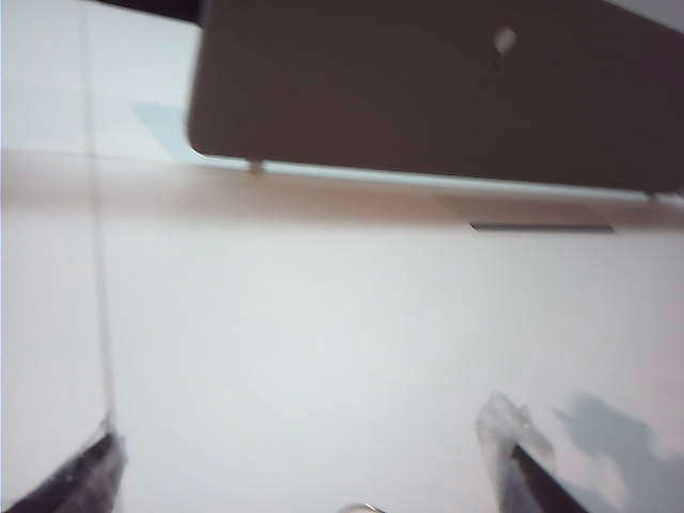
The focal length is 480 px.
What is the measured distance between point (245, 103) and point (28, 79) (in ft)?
1.124

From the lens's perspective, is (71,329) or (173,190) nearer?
(71,329)

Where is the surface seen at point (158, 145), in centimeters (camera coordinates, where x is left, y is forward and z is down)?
(25.7, 65.2, -15.0)

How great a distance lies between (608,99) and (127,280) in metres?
0.816

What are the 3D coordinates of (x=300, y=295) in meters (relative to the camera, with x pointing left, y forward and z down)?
(0.052, 0.496, 0.039)

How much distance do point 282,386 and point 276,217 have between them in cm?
25.8

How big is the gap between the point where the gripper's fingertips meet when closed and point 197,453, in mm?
271

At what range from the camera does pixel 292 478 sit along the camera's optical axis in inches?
13.32

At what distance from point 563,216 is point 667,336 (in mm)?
309

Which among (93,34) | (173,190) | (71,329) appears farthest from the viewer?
(93,34)

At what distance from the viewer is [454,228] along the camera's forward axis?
2.401ft

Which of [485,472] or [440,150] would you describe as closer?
[485,472]

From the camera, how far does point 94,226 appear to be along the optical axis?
1.586 ft

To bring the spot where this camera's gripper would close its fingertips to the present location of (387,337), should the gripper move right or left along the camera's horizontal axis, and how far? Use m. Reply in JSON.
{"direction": "right", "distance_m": 0.046}

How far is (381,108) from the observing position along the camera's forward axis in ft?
2.220

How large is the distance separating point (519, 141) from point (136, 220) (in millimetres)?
622

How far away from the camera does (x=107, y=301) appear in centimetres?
41.1

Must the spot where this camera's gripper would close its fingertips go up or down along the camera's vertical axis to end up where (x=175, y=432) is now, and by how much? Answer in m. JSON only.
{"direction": "down", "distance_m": 0.083}

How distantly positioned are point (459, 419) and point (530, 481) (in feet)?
1.204

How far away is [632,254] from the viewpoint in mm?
865

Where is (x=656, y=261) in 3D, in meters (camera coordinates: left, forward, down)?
(-0.550, 0.878, 0.006)

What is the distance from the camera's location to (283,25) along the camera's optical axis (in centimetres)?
55.7

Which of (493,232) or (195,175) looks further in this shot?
(493,232)

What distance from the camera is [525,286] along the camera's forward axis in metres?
0.656

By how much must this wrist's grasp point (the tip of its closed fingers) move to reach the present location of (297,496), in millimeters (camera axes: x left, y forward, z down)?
(27, 234, 123)

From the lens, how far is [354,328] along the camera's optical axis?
1.582ft

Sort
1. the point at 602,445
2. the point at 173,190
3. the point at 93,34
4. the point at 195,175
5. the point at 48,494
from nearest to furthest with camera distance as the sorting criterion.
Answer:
the point at 48,494
the point at 602,445
the point at 173,190
the point at 195,175
the point at 93,34
